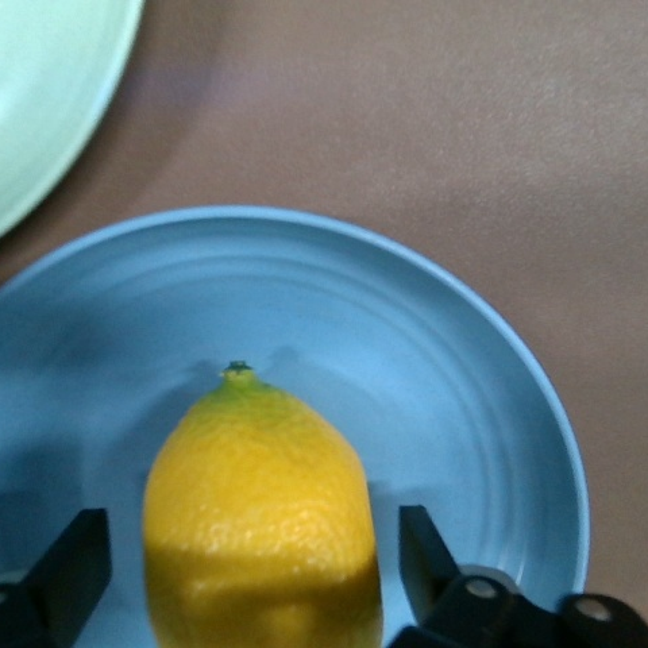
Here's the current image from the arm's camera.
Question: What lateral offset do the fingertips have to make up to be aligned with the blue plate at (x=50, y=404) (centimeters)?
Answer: left by 6.2 cm

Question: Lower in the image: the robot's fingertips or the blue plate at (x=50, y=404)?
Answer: the robot's fingertips

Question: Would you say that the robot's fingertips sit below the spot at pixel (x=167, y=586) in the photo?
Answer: no

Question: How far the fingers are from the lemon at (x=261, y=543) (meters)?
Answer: around 0.055 m

